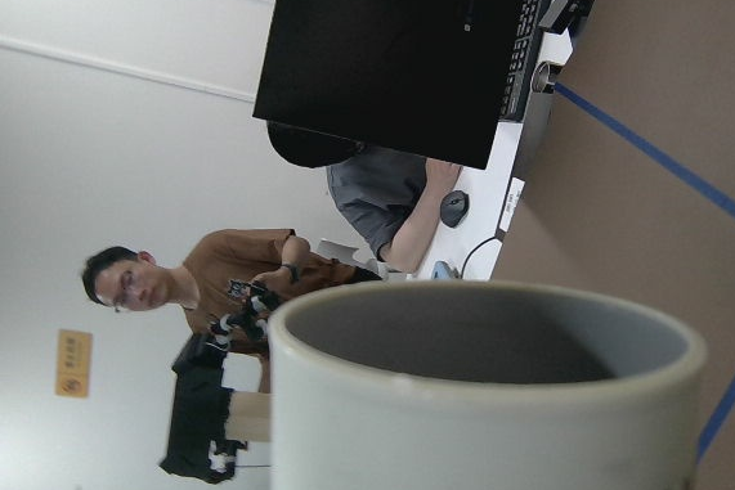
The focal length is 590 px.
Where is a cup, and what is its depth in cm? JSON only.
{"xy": [427, 392], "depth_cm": 8.7}
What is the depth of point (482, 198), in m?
1.179
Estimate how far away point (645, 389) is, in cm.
9.3
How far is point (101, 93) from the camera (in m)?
2.377
